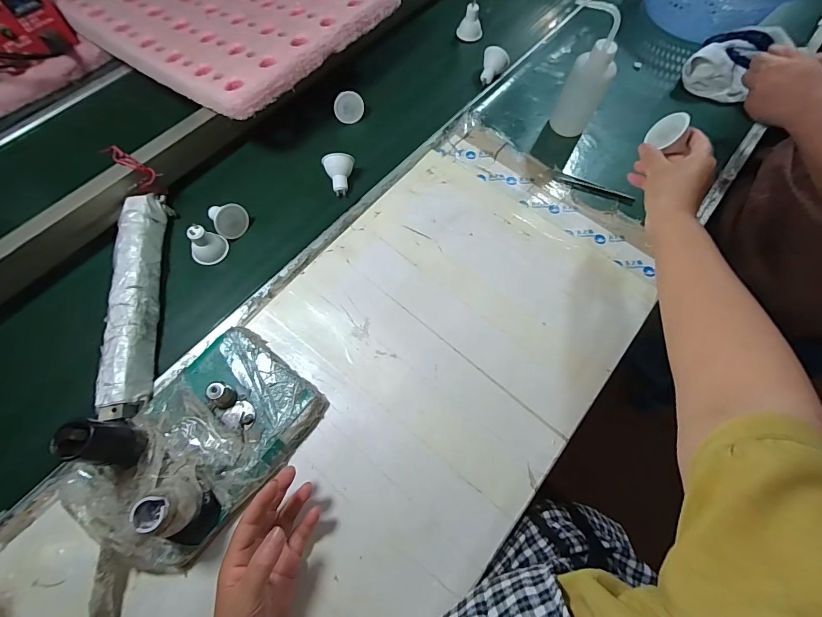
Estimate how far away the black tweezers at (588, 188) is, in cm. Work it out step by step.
Edge pixels: (551, 174), (632, 202)
Actual span across the view ≈ 13.3 cm
Span in pixels = √((632 − 551)² + (202 − 174)²) = 86 px
Focal length ≈ 370 px
Distance from the camera = focal length × actual span / span in pixels = 370 × 13.3 / 86 = 57.2 cm
